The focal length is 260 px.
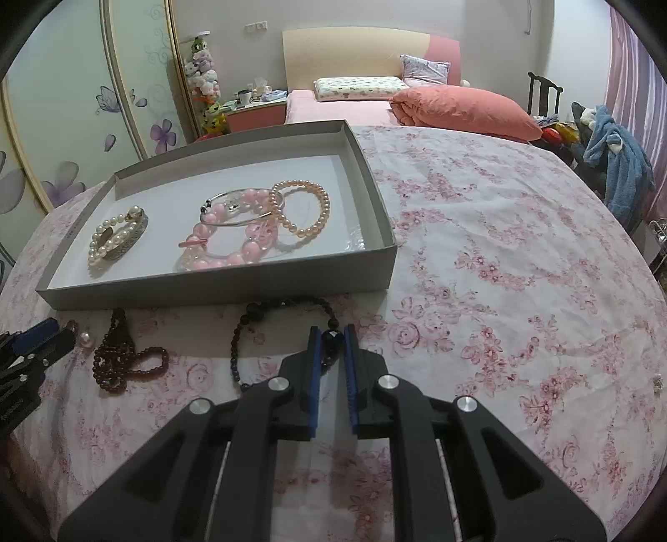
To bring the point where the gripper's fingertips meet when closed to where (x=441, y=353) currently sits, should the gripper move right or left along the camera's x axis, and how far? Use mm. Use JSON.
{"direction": "right", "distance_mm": 55}

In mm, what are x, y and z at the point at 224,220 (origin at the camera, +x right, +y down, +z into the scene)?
(-85, -40, 185)

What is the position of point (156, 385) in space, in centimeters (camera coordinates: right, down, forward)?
(-10.1, 6.5, 11.0)

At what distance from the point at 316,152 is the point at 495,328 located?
23.8cm

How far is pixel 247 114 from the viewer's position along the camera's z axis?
152.6 centimetres

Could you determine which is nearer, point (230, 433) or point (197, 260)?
point (230, 433)

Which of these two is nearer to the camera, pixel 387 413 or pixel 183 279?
pixel 387 413

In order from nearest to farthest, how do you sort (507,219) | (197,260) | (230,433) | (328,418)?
(230,433) → (328,418) → (197,260) → (507,219)

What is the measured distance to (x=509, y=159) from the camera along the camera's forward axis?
26.9 centimetres

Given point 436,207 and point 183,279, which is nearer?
point 183,279

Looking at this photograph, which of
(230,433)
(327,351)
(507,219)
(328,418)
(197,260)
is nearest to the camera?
(230,433)

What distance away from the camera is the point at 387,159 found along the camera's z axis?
25.0 centimetres

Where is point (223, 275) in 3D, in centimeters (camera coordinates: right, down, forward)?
(-5.4, 0.2, 11.9)

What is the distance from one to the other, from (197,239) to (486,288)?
20.0 cm

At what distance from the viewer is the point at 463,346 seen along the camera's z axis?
12.0cm

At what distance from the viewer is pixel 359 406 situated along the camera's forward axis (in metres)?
0.070

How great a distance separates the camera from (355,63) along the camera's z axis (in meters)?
1.497

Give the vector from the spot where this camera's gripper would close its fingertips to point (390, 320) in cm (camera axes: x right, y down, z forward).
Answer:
(3.0, -1.1, 0.5)

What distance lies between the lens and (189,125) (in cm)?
165.5

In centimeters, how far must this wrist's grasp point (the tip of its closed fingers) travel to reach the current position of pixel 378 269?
4.4

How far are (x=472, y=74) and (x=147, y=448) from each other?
8.878 feet

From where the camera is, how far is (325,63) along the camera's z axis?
148.4 centimetres

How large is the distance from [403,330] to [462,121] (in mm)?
1103

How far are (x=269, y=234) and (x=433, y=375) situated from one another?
132 mm

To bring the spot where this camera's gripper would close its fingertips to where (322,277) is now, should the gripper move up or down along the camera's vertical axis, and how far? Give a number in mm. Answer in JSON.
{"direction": "up", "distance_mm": 34}

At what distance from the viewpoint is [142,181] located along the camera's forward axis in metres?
0.254

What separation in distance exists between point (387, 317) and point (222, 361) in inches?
3.60
